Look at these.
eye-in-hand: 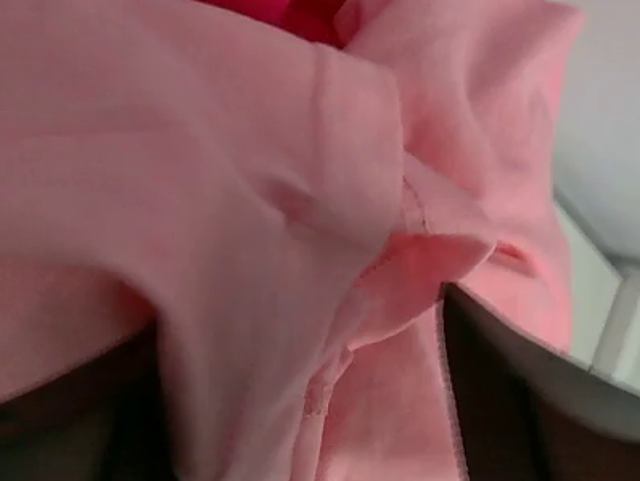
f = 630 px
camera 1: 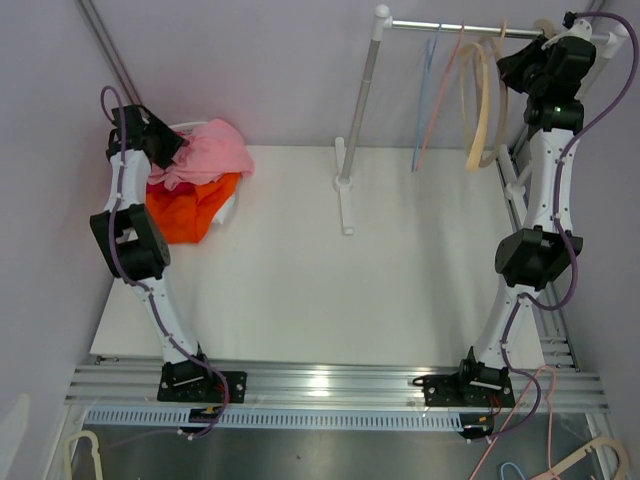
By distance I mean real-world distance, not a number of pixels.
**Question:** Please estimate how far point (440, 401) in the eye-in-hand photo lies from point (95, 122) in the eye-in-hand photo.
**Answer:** 0.105 meters

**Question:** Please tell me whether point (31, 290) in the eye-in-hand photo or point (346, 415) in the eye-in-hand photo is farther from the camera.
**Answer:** point (346, 415) in the eye-in-hand photo

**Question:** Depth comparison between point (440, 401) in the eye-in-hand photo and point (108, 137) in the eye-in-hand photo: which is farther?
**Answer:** point (440, 401) in the eye-in-hand photo

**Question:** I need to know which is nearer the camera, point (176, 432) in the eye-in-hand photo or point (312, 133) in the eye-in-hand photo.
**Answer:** point (176, 432) in the eye-in-hand photo

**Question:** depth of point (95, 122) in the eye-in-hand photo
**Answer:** 0.110 meters

